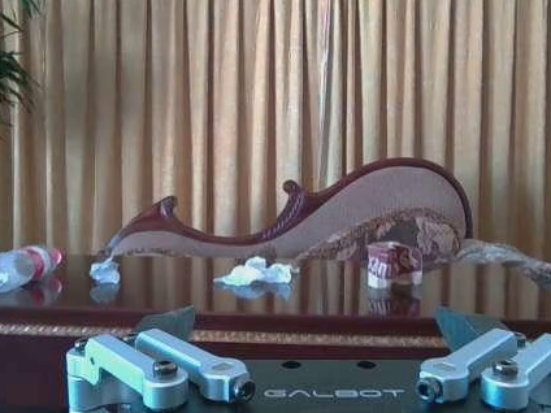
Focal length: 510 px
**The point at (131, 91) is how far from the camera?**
286 cm

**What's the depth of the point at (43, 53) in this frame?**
287 cm

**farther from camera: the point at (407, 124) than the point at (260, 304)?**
yes

